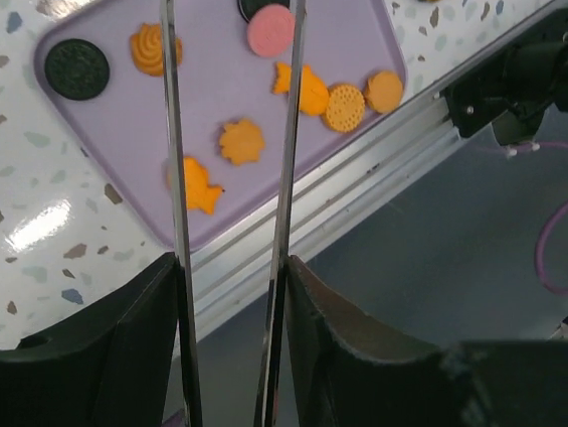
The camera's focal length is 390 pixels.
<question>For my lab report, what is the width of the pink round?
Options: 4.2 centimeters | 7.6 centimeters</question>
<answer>4.2 centimeters</answer>
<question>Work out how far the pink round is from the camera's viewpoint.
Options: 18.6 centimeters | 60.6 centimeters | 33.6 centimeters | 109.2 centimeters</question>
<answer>33.6 centimeters</answer>
